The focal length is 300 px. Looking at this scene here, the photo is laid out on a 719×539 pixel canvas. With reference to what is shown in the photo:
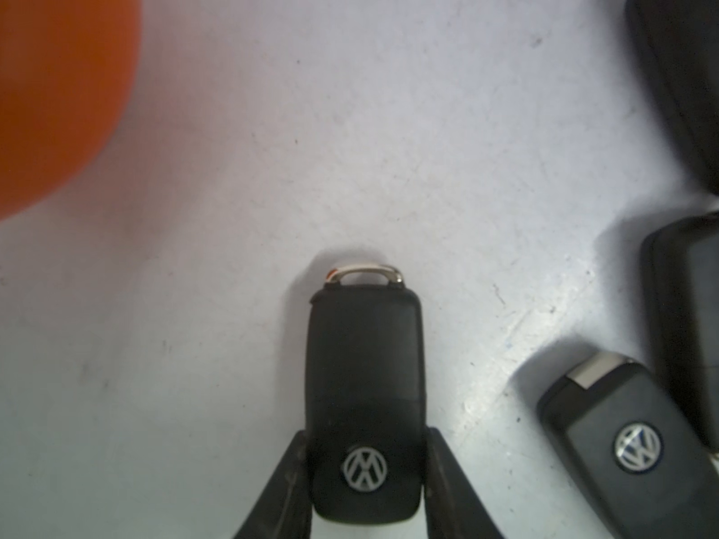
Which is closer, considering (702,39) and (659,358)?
(702,39)

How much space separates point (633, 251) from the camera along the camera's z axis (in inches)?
3.61

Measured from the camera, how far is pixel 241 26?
0.284 feet

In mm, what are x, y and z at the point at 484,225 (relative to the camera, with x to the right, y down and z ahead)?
(38, -12, 92)

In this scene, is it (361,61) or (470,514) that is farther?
(361,61)

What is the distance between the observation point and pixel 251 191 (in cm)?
9.1

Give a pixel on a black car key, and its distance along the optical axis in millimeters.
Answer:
(365, 373), 83 millimeters

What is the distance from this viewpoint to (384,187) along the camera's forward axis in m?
0.091

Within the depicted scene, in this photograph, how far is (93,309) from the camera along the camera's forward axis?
0.094 metres

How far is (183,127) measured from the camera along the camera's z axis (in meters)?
0.089

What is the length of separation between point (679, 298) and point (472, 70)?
82 millimetres

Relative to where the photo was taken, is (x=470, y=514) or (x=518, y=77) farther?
(x=518, y=77)

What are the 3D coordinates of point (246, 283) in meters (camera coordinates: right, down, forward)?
(-0.035, 0.004, 0.094)

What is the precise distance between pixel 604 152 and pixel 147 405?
0.159m

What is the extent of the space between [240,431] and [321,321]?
0.157 ft

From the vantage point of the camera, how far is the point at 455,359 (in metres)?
0.096

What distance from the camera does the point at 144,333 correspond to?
9.5 cm

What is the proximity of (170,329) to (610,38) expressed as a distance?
154 millimetres
